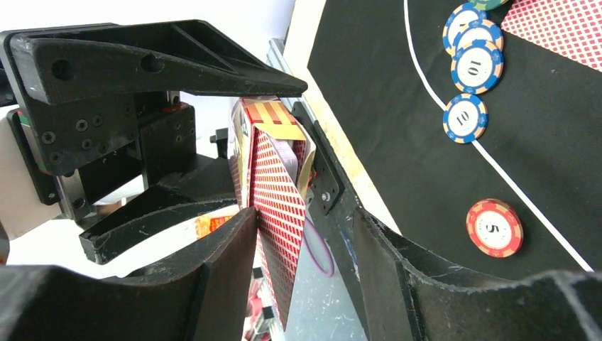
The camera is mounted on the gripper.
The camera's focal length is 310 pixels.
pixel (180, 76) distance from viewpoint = 14.2cm
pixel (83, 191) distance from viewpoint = 15.9cm
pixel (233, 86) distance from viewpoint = 15.5cm
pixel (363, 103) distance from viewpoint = 38.0cm
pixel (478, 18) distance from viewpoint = 22.8cm
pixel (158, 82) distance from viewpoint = 14.0cm
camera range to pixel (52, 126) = 12.8cm
